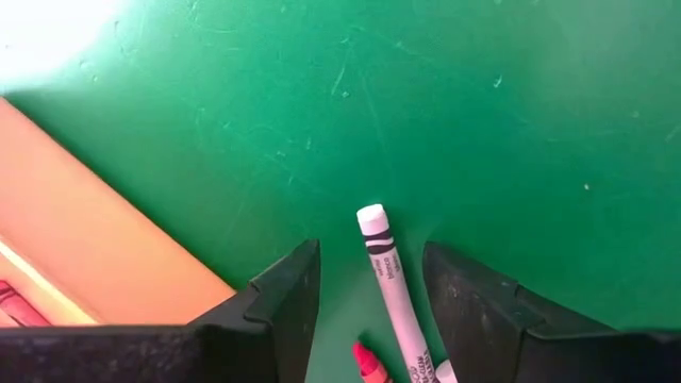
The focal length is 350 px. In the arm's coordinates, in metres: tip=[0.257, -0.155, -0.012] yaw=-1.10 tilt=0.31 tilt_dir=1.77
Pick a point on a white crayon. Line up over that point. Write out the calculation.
White crayon: at (393, 293)
Going straight down, the gripper lands at: (375, 254)
Offset right in the image: about 0.007 m
Offset up in the image: about -0.009 m
Image right, in the arm's axes = (cos(yaw), sin(yaw)) = (cos(-1.10), sin(-1.10)) = (0.454, -0.891)
Image up, in the arm's axes = (-sin(yaw), cos(yaw)) = (0.891, 0.454)
Move = offset right * image right + offset up * image up = 0.007 * (0.454, -0.891) + (-0.009) * (0.891, 0.454) = (-0.005, -0.010) m
Target = tip + move = (0.257, -0.155) + (-0.005, -0.010) = (0.252, -0.165) m
Distance to move = sqrt((-0.005)^2 + (-0.010)^2) = 0.011 m
Lined up before moving (within 0.02 m)? 0.011 < 0.02, so yes
